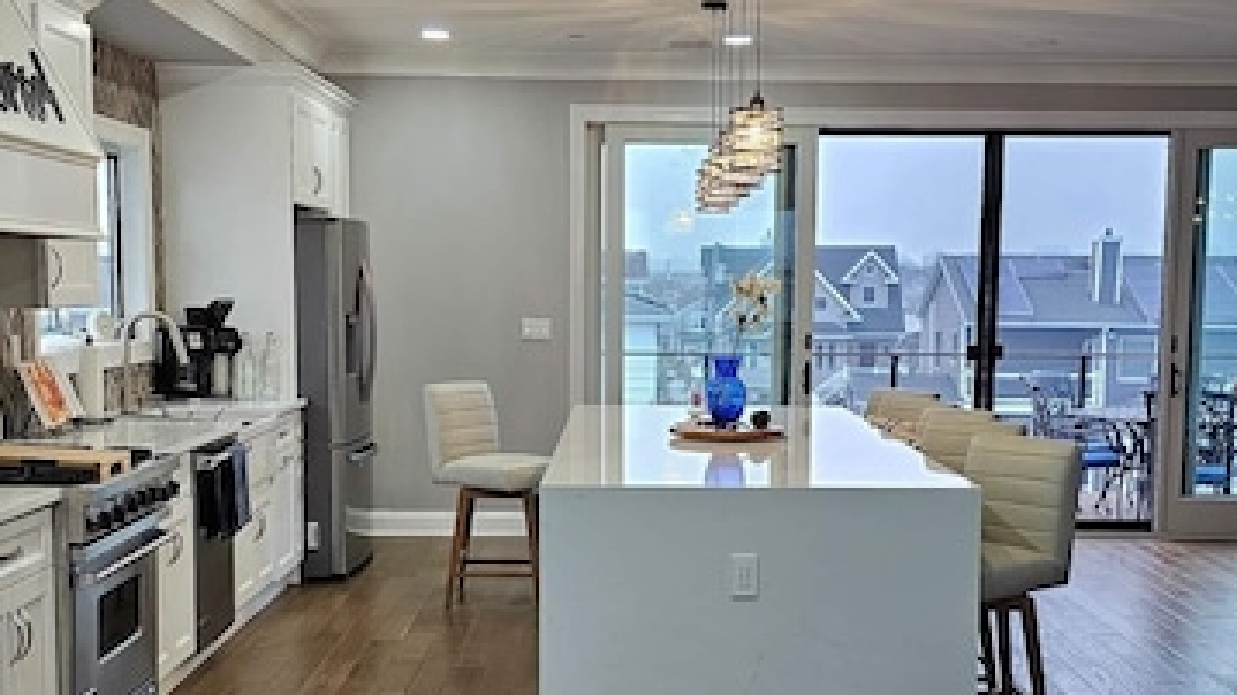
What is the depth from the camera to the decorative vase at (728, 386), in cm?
600.4
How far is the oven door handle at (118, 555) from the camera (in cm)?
459.4
